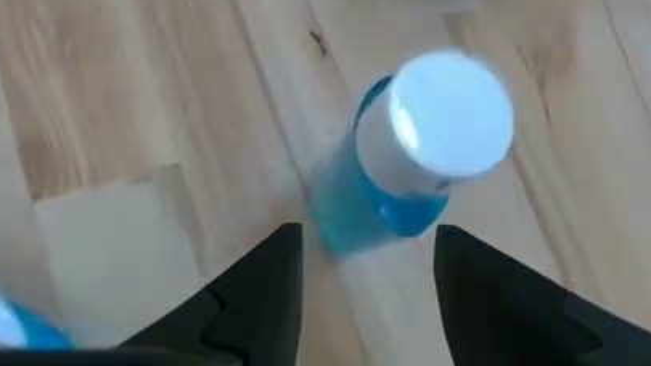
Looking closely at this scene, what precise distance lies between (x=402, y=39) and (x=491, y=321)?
0.450ft

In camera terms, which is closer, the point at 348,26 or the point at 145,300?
the point at 145,300

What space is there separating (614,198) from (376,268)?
10.1cm

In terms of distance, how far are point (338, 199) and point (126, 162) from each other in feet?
0.229

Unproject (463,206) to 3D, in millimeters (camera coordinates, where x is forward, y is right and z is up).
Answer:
(183, 48, -8)

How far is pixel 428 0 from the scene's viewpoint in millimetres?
201

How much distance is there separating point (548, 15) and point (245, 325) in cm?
20.2

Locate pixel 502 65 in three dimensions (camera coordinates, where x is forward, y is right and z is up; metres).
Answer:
(0.203, 0.069, 0.046)

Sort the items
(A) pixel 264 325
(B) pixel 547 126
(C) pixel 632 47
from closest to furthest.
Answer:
(A) pixel 264 325 < (B) pixel 547 126 < (C) pixel 632 47

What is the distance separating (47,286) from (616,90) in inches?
8.63

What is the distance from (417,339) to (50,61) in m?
0.145

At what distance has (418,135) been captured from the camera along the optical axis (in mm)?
84

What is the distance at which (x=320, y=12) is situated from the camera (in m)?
0.188

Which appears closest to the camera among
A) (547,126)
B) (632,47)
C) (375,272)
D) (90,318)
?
(90,318)

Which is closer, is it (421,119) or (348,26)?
(421,119)

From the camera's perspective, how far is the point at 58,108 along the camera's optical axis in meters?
0.157

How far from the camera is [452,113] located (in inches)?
3.36

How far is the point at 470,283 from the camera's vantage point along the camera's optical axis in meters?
0.085

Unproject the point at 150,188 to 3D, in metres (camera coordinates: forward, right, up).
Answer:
(0.158, -0.053, -0.002)

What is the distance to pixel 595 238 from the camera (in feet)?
0.636

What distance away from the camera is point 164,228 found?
0.157 metres

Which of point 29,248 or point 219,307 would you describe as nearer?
point 219,307

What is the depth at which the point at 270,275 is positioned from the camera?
80mm
